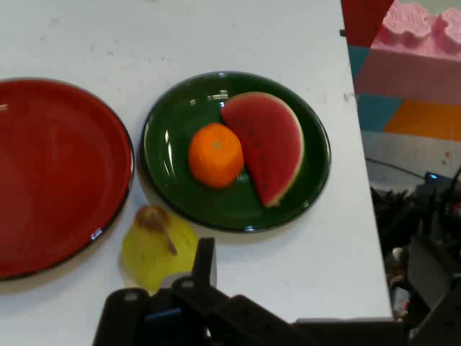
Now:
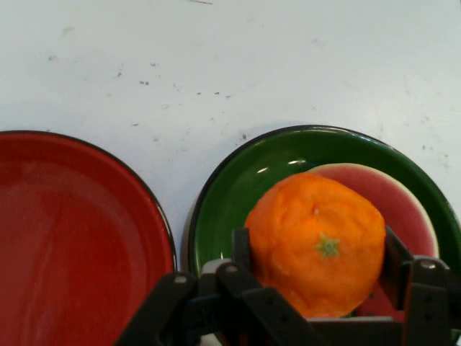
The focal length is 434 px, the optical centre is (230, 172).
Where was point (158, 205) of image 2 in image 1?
[121, 123]
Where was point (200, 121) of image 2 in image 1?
[150, 76]
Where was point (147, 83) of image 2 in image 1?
[111, 52]
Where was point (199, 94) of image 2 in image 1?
[149, 58]
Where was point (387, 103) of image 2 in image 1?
[283, 61]
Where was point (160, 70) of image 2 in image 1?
[121, 44]
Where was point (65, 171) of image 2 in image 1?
[55, 104]
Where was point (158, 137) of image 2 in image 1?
[119, 86]
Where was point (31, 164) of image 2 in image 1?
[31, 100]
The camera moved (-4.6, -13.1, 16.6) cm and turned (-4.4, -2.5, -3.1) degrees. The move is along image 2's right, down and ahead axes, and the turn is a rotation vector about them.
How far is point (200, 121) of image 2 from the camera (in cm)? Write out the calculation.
In image 1: (150, 76)
Lens distortion: small
Corrected for the turn = (150, 76) rotated by (4.4, 2.5, 3.1) degrees = (174, 37)
Shift in y = 37 - 121 = -84 px
Pixels from centre = 37 - 172 = -135 px
Depth = (focal length * move down - pixels from centre * move ahead) / shift = (434 * (-13.1) - (-135) * 16.6) / (-84) = (-5685.4 - (-2241)) / (-84) = -3444.4 / (-84) = 41.0 cm
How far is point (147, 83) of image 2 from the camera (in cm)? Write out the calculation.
In image 1: (111, 52)
Lens distortion: small
Corrected for the turn = (111, 52) rotated by (4.4, 2.5, 3.1) degrees = (136, 11)
Shift in y = 11 - 83 = -72 px
Pixels from centre = 11 - 172 = -161 px
Depth = (focal length * move down - pixels from centre * move ahead) / shift = (434 * (-13.1) - (-161) * 16.6) / (-72) = (-5685.4 - (-2672.6)) / (-72) = -3012.8 / (-72) = 41.8 cm
